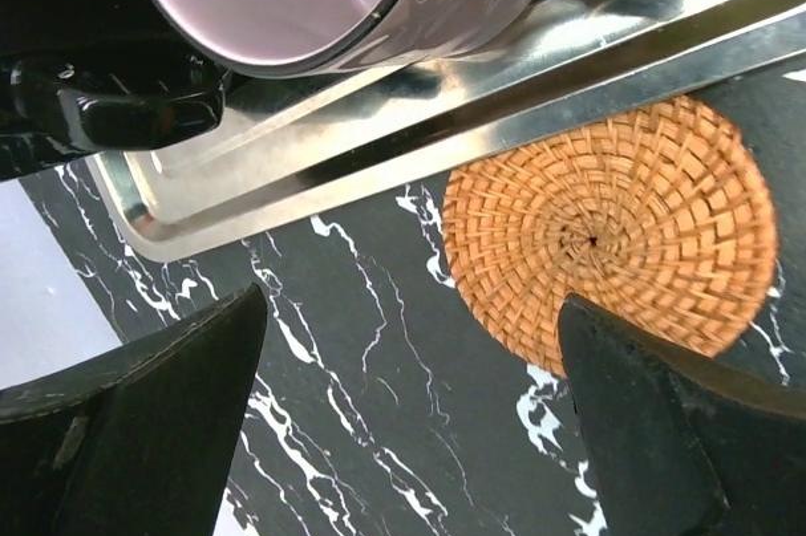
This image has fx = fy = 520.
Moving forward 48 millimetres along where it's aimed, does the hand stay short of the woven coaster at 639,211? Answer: no
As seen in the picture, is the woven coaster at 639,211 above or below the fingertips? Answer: above
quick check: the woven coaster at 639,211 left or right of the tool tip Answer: right
